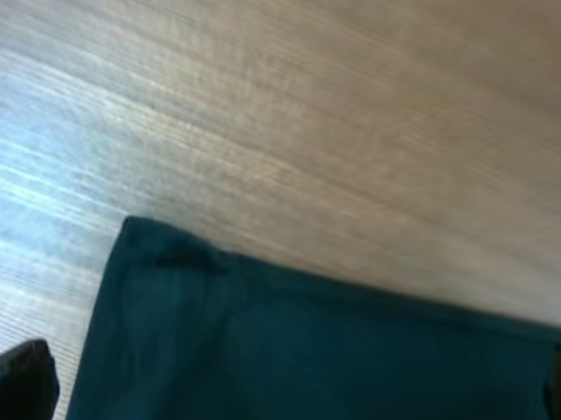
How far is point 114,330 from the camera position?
208 mm

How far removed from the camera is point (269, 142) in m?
0.225

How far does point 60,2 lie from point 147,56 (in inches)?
1.67

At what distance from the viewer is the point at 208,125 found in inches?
8.69

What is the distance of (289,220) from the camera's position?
0.223 m

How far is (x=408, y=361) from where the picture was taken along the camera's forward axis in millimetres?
227

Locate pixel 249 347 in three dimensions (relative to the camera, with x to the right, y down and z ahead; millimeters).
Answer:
(-13, 57, 217)

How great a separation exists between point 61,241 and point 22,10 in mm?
98

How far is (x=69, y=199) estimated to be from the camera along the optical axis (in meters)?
0.209

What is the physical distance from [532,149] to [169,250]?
181 mm

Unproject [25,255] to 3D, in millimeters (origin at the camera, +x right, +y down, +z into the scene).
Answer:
(-100, 18, 205)

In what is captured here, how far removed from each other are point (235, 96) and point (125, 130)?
0.049 meters

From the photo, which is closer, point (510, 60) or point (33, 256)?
point (33, 256)

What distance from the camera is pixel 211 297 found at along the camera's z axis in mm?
216

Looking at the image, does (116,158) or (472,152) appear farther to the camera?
(472,152)

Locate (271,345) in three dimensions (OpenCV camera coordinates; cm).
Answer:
(-0.4, 5.7, 21.8)

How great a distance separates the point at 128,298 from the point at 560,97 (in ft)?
0.751

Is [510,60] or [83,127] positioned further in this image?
[510,60]

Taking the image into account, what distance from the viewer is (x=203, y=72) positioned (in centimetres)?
22.2

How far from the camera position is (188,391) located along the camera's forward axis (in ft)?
0.693

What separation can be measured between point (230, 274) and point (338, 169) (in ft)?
0.218
